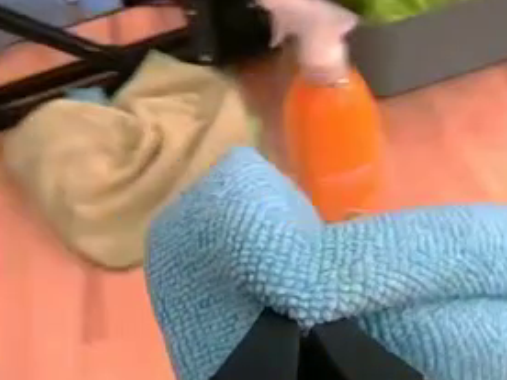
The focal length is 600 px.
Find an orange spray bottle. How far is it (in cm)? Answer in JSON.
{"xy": [331, 109], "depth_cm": 46.1}
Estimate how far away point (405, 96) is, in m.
0.701
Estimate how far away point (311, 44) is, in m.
0.430
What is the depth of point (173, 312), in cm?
12.4
